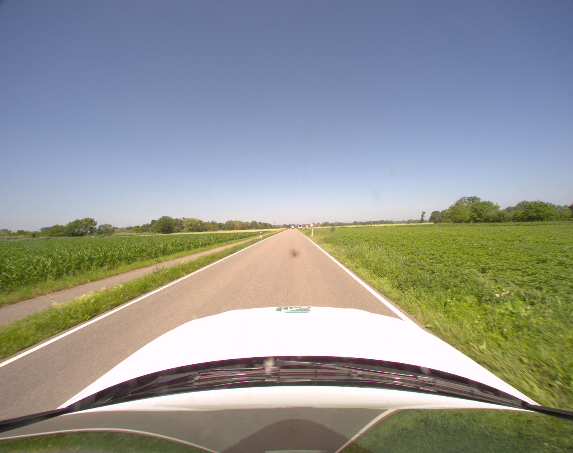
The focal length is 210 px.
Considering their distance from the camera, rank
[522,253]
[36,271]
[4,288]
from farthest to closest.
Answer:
1. [522,253]
2. [36,271]
3. [4,288]

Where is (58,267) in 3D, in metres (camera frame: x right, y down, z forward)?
(-9.08, 1.61, 8.38)

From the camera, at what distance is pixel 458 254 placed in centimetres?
886

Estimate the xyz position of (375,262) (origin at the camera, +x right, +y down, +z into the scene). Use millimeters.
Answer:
(2740, 1202, 6942)

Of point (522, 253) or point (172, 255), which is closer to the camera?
point (522, 253)

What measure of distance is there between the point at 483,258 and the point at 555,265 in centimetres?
182

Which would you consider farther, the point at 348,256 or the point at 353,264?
the point at 348,256

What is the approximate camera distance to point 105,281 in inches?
325

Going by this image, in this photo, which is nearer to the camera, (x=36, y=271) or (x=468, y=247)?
(x=36, y=271)

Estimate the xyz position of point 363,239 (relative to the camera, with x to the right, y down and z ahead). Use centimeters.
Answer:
(698, 133, 2052)

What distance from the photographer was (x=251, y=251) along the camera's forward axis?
14112mm

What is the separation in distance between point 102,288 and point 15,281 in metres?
3.56

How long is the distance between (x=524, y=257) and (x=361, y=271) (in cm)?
690

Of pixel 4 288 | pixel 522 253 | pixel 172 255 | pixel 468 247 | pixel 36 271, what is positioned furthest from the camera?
pixel 172 255

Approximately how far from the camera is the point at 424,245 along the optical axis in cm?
1277

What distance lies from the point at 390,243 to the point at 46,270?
17.2 metres

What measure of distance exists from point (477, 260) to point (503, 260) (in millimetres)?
735

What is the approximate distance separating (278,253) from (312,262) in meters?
3.38

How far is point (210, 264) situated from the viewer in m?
9.59

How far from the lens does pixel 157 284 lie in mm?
6290

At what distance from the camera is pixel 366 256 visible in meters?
8.74

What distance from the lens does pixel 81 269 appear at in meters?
9.34

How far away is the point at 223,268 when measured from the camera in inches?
332
